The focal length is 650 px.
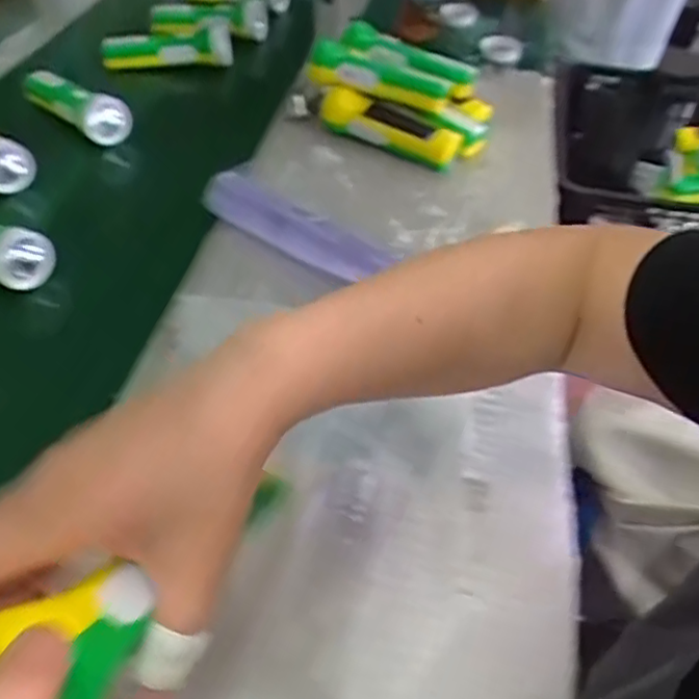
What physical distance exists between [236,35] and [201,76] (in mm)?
133

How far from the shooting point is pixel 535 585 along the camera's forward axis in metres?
0.407

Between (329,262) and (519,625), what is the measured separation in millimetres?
339

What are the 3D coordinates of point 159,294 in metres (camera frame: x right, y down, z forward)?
(-0.238, -0.068, 0.819)

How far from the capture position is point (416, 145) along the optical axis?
2.366 feet

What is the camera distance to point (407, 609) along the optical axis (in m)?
0.397

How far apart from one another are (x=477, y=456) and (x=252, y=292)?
0.857 ft

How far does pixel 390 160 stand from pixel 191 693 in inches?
22.52

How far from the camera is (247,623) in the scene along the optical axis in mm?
385

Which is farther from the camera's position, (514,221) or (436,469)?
(514,221)

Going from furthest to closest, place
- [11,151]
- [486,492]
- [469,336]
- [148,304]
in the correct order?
1. [148,304]
2. [11,151]
3. [486,492]
4. [469,336]

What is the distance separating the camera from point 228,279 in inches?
24.49

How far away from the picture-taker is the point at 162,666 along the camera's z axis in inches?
9.59

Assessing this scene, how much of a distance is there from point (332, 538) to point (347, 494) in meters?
0.033

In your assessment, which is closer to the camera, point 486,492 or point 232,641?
point 232,641

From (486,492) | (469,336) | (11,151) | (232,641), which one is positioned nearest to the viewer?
(469,336)

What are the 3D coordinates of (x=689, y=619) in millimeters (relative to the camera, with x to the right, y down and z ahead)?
(136, 108, 262)

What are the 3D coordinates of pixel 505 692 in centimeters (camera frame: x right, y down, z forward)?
(8.6, 18.9, 36.1)

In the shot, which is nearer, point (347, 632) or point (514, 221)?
point (347, 632)

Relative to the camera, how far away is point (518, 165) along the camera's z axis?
2.357ft

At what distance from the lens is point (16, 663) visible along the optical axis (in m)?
0.195

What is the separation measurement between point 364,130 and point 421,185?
9.6cm

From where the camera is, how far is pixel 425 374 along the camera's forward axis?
0.318m
